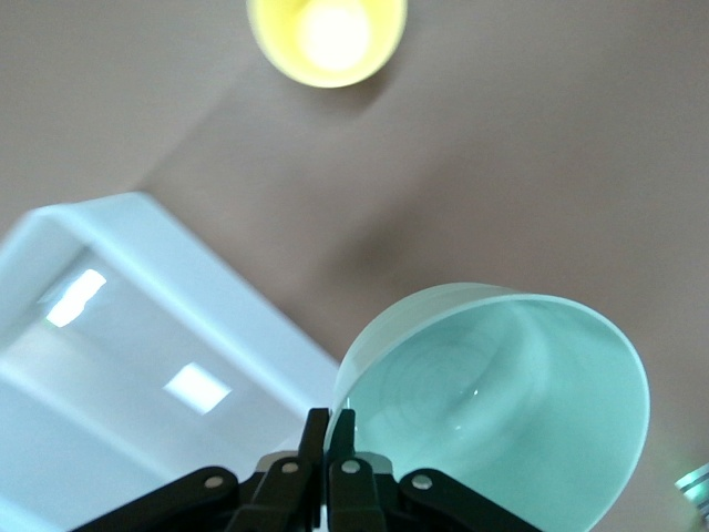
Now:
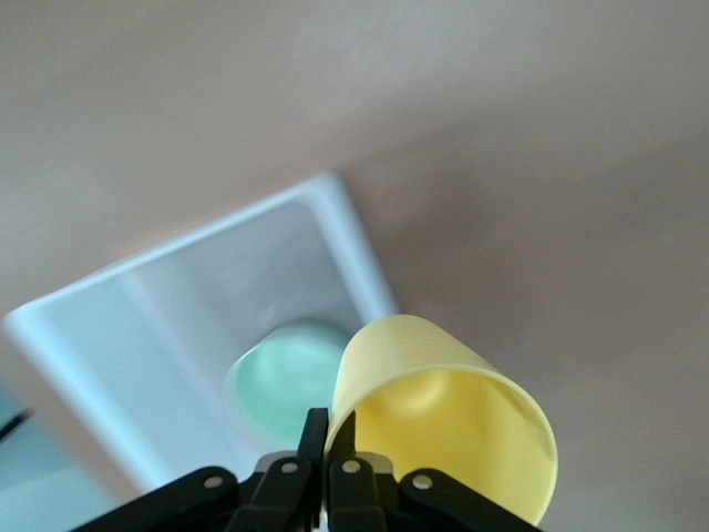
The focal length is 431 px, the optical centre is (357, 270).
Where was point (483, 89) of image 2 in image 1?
[238, 58]
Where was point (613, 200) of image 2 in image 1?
[423, 117]
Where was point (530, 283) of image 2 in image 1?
[387, 233]
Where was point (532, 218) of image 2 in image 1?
[354, 167]
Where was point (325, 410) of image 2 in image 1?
on the gripper
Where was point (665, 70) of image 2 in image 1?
out of view
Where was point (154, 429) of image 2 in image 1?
hidden
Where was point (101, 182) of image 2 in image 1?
out of view
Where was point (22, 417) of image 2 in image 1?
out of view
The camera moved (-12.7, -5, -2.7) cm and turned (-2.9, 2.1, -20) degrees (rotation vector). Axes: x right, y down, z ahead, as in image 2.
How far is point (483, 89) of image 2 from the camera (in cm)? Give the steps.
Match in image 1: (238, 58)
Lens distortion: small
With the camera's turn undone = (238, 58) rotated by (2.9, -2.1, 20) degrees = (304, -3)
Parallax in x = 304 - 483 = -179 px
Pixels from centre = 304 - 357 = -53 px
Depth = (focal length · move right - pixels from centre · move ahead) / parallax = (431 · (-12.7) - (-53) · (-2.7)) / (-179) = (-5473.7 - 143.1) / (-179) = -5616.8 / (-179) = 31.4 cm
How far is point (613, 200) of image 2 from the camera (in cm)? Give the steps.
Match in image 1: (423, 117)
Lens distortion: small
With the camera's turn undone = (423, 117) rotated by (2.9, -2.1, 20) degrees = (461, 123)
Parallax in x = 461 - 613 = -152 px
Pixels from centre = 461 - 357 = 104 px
Depth = (focal length · move right - pixels from centre · move ahead) / parallax = (431 · (-12.7) - 104 · (-2.7)) / (-152) = (-5473.7 - (-280.8)) / (-152) = -5192.9 / (-152) = 34.2 cm
